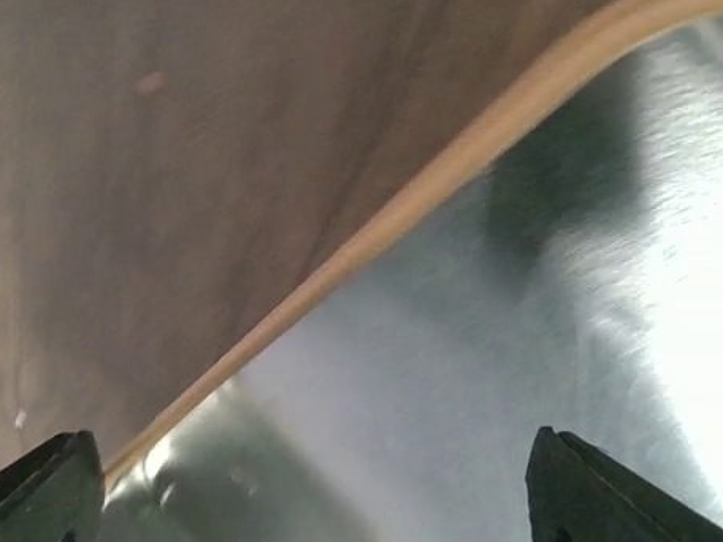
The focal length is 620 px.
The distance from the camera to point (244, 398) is 154 mm.
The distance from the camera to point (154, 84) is 132 mm.
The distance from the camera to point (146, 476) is 183 mm.
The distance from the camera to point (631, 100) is 99 mm.
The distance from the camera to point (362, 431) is 144 mm.
